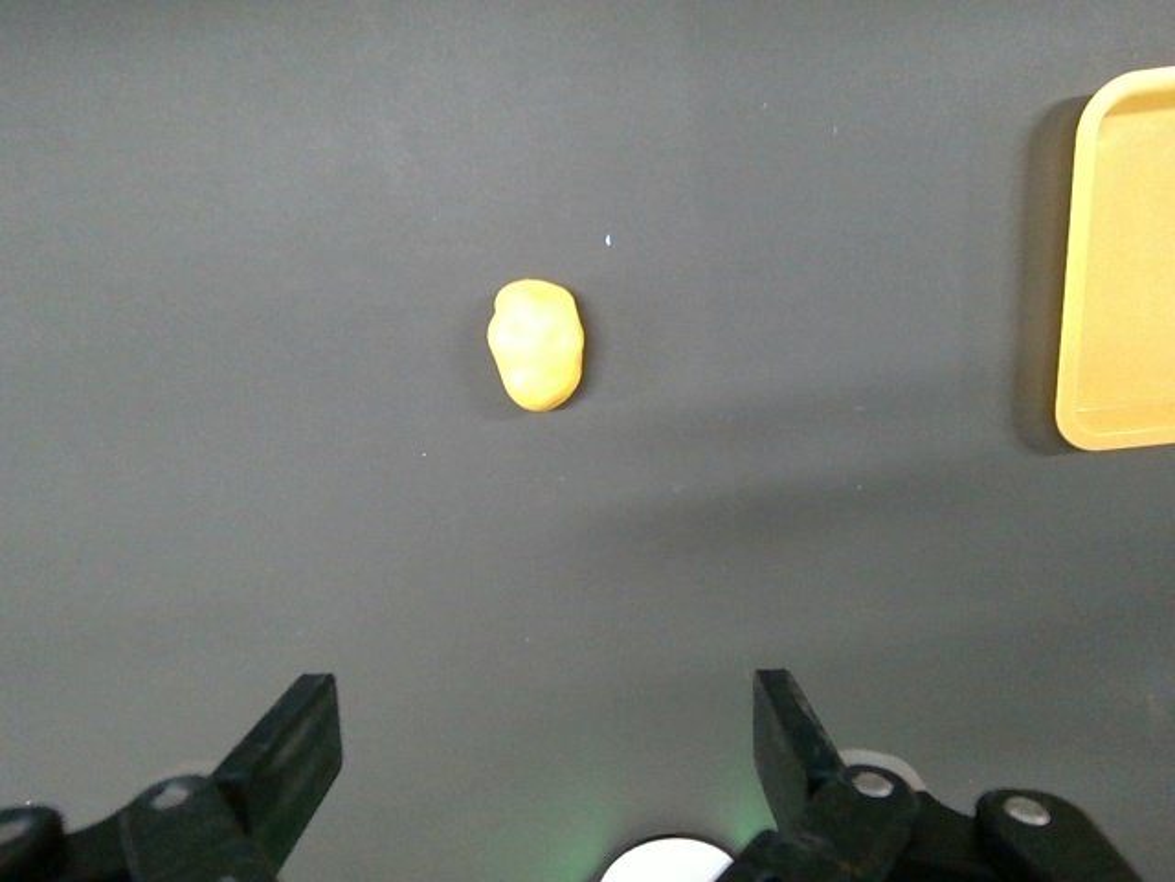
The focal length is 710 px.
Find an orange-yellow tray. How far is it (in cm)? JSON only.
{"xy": [1115, 375], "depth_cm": 55.0}
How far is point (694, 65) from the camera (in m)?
0.494
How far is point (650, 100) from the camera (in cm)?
50.0
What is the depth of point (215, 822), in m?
0.098
